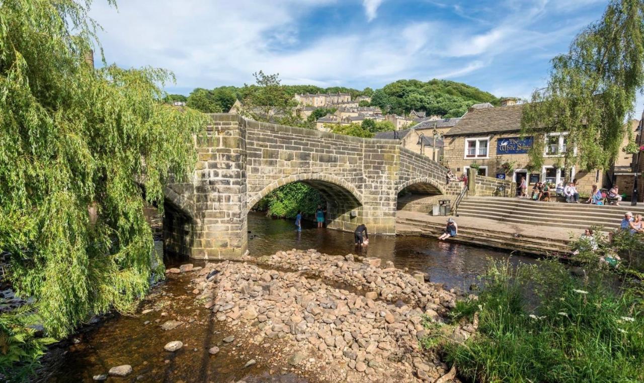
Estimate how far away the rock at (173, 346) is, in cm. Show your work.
Endpoints: (164, 349), (182, 343)
Physical size ≈ 34.9 cm
Size in pixels = sqrt((182 - 164)^2 + (349 - 343)^2) = 19 px
Focal length ≈ 340 px
Distance from the camera = focal length * physical size / size in pixels = 340 * 34.9 / 19 = 624.5 cm
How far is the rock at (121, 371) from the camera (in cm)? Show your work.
Endpoints: (108, 372), (132, 369)
Physical size ≈ 38.3 cm
Size in pixels = sqrt((132 - 108)^2 + (372 - 369)^2) = 24 px
Distance from the camera = focal length * physical size / size in pixels = 340 * 38.3 / 24 = 542.6 cm
